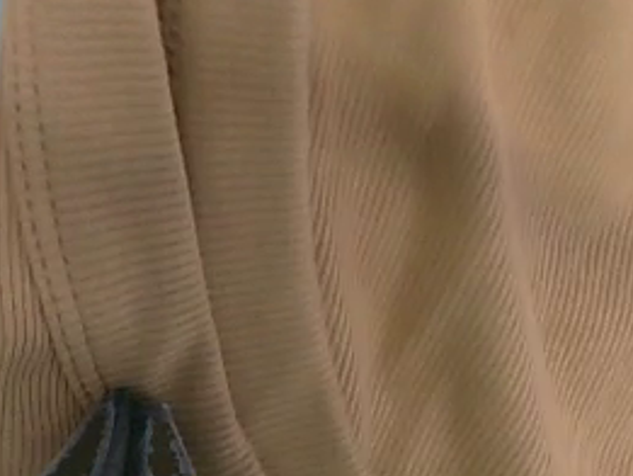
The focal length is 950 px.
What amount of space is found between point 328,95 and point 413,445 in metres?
0.06

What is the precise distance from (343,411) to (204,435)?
0.080ft

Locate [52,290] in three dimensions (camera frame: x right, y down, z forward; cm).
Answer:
(-3.9, 0.8, 13.6)

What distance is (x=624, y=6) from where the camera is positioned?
17.0 centimetres

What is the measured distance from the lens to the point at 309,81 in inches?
6.01

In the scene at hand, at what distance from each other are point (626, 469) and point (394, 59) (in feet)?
0.30

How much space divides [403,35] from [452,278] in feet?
0.13

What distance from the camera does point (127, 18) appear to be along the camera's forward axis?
0.14 m

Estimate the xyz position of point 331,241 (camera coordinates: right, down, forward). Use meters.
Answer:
(0.002, 0.001, 0.158)

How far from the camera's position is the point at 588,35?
0.17m

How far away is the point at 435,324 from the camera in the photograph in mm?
165

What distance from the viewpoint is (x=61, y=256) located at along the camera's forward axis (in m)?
0.14

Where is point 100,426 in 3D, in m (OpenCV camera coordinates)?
(-0.029, 0.025, 0.124)

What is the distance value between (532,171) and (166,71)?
65 millimetres

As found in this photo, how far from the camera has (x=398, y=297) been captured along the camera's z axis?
0.16m

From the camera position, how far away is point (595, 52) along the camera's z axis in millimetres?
170

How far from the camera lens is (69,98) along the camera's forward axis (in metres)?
0.14

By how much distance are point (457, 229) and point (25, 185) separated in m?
0.07
